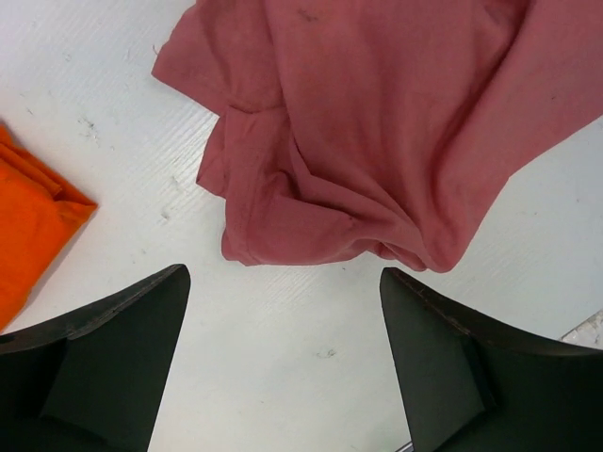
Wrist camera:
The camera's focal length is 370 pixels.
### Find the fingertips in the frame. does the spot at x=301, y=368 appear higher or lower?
In the frame, the spot at x=301, y=368 appears lower than the fingertips.

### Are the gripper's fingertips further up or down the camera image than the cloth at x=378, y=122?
In the camera image, the gripper's fingertips appear further down.

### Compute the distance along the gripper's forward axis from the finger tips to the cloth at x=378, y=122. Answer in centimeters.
Close to 12 cm.

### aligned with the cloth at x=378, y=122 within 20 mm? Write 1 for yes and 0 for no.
0

